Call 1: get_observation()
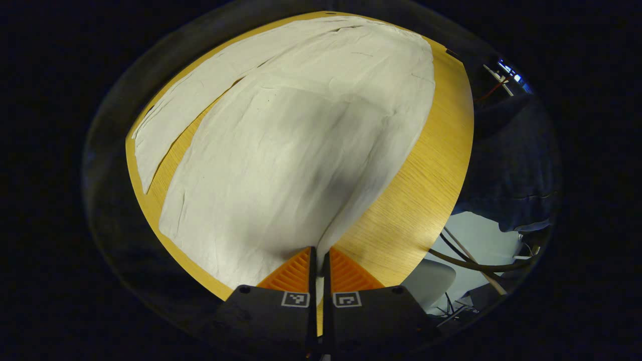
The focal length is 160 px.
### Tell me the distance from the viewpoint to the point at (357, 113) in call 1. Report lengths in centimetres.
Depth: 14.5 cm.

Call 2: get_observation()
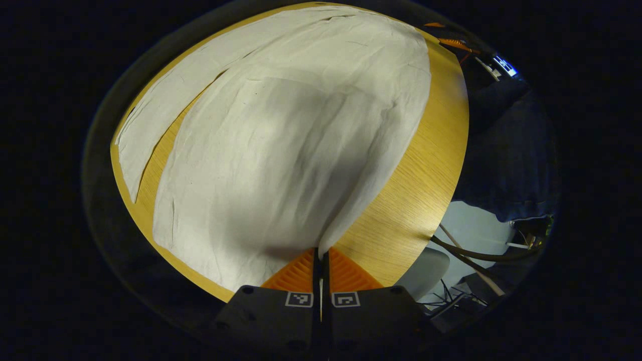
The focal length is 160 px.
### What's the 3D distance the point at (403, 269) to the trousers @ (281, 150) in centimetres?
About 18.5 cm.

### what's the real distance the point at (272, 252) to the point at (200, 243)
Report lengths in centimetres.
Straight line: 8.0 cm.

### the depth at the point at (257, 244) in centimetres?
12.4 cm, roughly.

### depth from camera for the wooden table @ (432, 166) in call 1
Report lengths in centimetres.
Estimated at 13.9 cm.

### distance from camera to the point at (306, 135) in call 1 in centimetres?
Roughly 14.3 cm.

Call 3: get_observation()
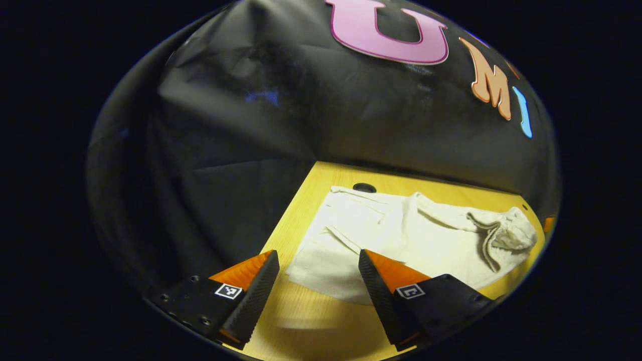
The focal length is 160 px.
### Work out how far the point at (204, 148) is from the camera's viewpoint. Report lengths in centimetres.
I'd say 33.8 cm.

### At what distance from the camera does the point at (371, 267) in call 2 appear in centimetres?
Looks like 13.3 cm.

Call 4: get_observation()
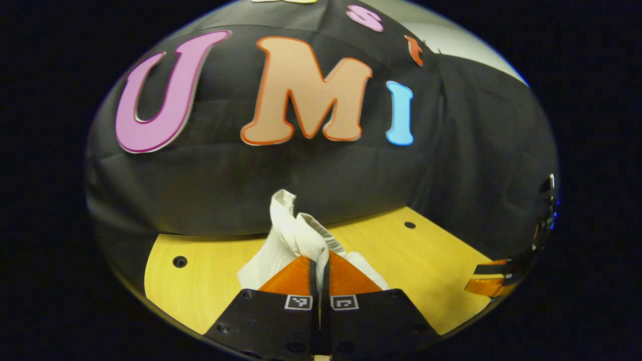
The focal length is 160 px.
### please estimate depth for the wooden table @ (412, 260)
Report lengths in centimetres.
Somewhere near 36.3 cm.

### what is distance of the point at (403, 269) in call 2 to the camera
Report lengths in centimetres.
It's roughly 13.5 cm from the lens.

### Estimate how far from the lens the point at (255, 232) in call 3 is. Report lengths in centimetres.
Estimated at 48.9 cm.

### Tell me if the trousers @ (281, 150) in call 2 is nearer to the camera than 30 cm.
yes

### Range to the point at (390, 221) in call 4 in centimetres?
Somewhere near 57.6 cm.

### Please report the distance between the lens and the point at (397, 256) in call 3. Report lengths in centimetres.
It's 18.4 cm away.

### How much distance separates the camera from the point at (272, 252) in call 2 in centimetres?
About 12.5 cm.

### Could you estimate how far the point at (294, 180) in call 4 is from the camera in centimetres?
It's roughly 37.1 cm from the lens.

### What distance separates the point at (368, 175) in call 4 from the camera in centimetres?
Maybe 46.8 cm.

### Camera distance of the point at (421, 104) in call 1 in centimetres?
The depth is 14.6 cm.

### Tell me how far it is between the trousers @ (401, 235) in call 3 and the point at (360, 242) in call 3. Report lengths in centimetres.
It comes to 6.8 cm.

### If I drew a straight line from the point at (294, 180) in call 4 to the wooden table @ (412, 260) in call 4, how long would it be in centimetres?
Estimated: 42.3 cm.

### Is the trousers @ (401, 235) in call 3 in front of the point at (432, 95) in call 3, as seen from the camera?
yes

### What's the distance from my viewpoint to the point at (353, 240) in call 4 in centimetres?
47.0 cm, roughly.

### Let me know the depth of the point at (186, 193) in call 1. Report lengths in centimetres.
13.6 cm, roughly.

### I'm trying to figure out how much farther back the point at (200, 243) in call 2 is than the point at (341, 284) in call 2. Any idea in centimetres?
Close to 3.9 cm.

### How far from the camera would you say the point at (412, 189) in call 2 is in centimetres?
Around 13.6 cm.

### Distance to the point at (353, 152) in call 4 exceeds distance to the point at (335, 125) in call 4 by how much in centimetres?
About 6.3 cm further away.

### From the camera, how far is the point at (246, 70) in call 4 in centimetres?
Depth: 19.6 cm.

